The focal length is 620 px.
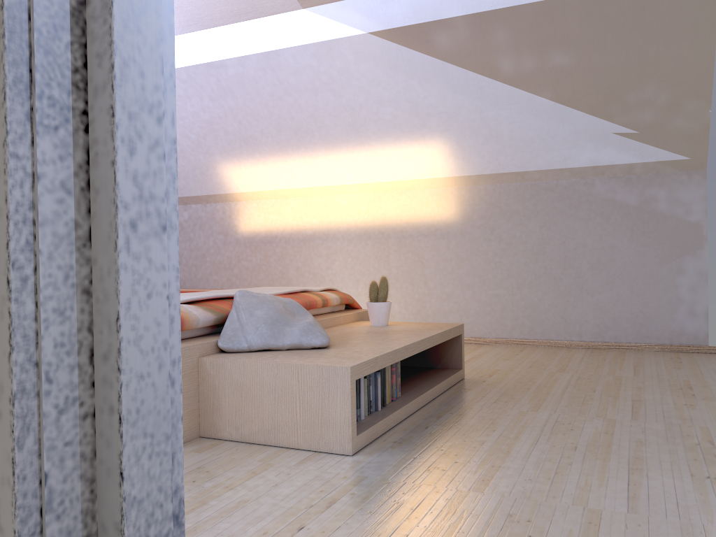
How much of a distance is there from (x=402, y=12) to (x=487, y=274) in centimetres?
201

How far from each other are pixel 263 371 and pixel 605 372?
2213mm

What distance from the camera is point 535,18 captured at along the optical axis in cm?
381

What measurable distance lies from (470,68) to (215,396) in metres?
2.88

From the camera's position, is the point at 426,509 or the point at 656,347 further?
the point at 656,347

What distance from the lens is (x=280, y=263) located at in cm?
558

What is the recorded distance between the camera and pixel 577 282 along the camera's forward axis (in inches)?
178

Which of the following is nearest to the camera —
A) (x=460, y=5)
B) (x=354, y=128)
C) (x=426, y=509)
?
(x=426, y=509)

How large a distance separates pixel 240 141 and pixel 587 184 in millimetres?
2787

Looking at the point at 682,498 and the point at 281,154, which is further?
the point at 281,154

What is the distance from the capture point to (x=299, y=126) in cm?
493

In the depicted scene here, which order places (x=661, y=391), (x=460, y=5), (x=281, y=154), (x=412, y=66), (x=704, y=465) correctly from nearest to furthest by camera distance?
(x=704, y=465) < (x=661, y=391) < (x=460, y=5) < (x=412, y=66) < (x=281, y=154)

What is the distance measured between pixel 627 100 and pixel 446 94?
3.87 feet

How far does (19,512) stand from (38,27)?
43cm

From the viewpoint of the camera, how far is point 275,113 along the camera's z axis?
4906 mm

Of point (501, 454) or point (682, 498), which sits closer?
point (682, 498)

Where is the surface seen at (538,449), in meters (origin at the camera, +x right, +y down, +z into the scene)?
(0.62, 0.63, 2.14)

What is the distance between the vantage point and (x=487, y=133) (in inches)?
176

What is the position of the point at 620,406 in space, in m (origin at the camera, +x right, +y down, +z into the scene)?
(1.16, 0.61, 2.75)

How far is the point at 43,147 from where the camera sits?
0.57m

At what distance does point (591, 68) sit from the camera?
3.92 metres

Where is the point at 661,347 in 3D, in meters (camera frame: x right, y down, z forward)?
(2.10, 0.55, 4.29)

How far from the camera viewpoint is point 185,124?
5268mm
